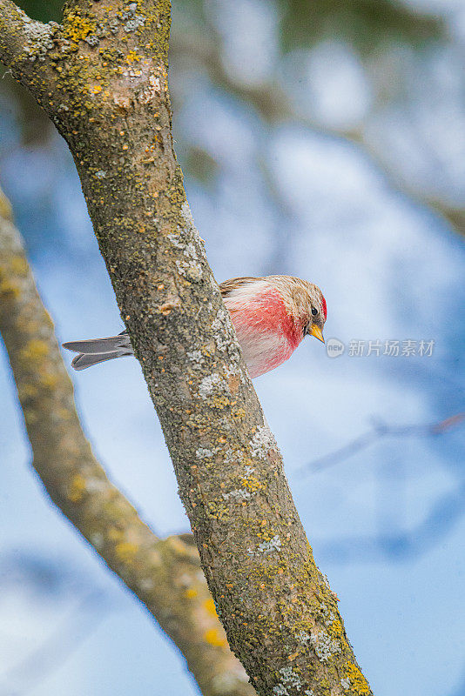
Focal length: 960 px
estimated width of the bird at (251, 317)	4.5 cm
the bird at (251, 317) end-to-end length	12.0 cm
